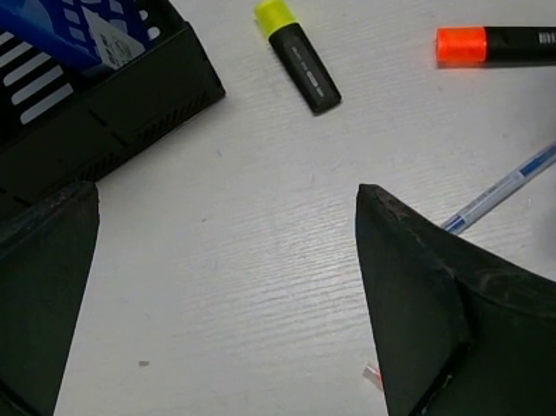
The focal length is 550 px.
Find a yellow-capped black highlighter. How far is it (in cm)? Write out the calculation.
Position in the image: (297, 55)
Edges: (282, 64), (312, 45)
Apparent span = sqrt((312 - 282)**2 + (64 - 45)**2) = 36 px
Actual span ~ 2.6 cm
Distance from the camera = focal length * actual span / apparent span = 550 * 2.6 / 36 = 39.7 cm
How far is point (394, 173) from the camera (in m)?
0.376
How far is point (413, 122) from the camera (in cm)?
38.9
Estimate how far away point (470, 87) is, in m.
0.390
